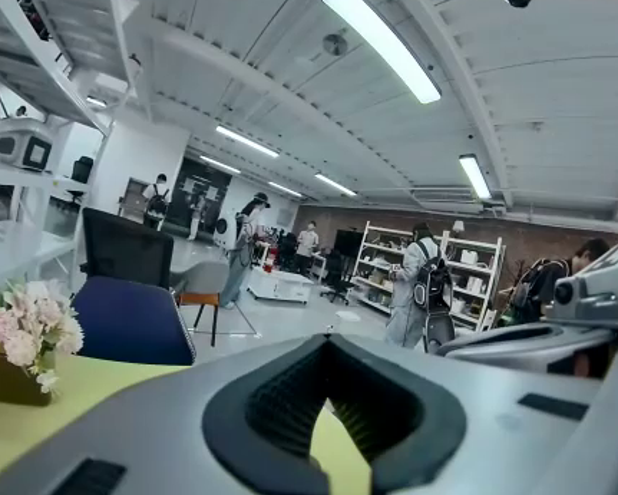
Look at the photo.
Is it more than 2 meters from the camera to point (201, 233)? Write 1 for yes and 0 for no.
1
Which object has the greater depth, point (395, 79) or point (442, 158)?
Point (442, 158)
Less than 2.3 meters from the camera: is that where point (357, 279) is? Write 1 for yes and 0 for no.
0
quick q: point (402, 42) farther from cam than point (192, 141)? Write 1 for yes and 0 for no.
0
